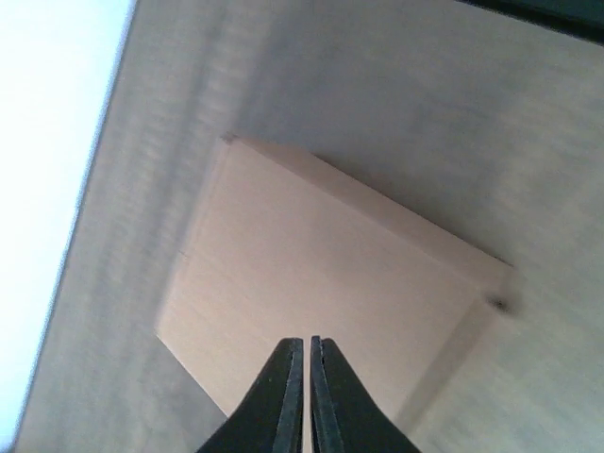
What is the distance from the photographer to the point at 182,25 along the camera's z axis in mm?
240

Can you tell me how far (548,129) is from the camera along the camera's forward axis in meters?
0.14

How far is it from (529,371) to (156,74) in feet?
0.91

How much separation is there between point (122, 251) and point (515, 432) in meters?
0.28

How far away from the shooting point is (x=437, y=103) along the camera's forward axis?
0.512 ft

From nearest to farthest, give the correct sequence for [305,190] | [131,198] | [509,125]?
1. [305,190]
2. [509,125]
3. [131,198]

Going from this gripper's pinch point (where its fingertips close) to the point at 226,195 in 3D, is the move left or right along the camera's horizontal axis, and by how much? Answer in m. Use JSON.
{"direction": "left", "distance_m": 0.029}

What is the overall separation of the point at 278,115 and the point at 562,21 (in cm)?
12.8

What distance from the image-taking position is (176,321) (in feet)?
0.52

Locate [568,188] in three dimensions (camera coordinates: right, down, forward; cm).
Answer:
(9.8, -1.4, 13.3)

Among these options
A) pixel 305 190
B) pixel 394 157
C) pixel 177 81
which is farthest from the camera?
pixel 177 81

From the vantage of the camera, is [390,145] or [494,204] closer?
[494,204]

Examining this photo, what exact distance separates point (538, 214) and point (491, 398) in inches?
3.04

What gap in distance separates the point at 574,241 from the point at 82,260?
1.157ft

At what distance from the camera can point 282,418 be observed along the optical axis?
5.9 centimetres

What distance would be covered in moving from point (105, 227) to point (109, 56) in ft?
0.49

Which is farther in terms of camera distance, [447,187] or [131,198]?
[131,198]

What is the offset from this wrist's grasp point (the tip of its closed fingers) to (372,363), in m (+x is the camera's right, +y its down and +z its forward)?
(0.020, 0.007, 0.015)

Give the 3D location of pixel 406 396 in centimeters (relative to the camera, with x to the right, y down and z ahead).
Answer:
(3.1, 5.0, 10.7)

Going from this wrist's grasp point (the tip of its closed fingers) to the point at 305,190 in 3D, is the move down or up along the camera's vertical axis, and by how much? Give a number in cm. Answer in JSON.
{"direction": "up", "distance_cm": 4.6}

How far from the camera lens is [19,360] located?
42.2 cm

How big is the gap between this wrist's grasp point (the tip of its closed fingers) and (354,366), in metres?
0.03

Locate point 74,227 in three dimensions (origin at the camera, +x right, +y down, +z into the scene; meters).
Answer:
(-0.207, 0.001, 0.334)

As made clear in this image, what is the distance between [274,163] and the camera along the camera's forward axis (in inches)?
5.00

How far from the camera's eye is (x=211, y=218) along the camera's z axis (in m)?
0.14

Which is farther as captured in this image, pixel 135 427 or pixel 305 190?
pixel 135 427

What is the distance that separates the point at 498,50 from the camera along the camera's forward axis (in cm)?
14.2
